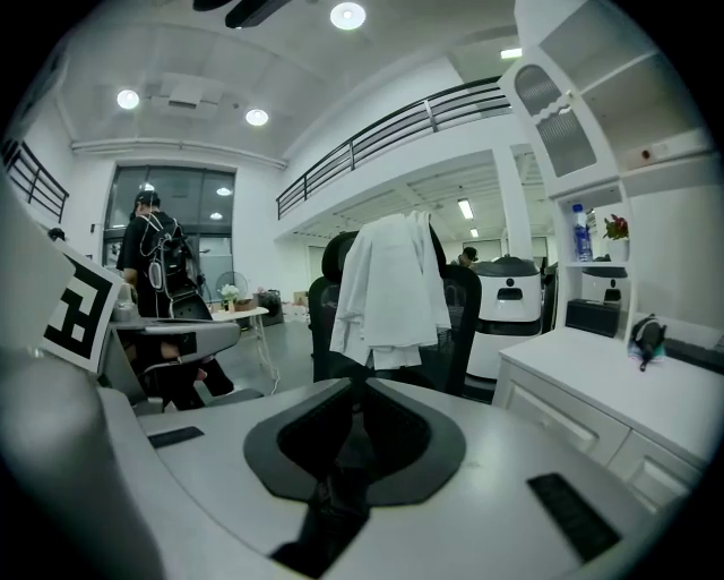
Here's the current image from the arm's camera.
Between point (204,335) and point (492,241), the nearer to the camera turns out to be point (204,335).
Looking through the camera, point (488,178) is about 2.2 metres away.
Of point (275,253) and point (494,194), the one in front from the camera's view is point (494,194).
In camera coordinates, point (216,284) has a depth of 3.2 metres.
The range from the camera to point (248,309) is 1.6 metres.
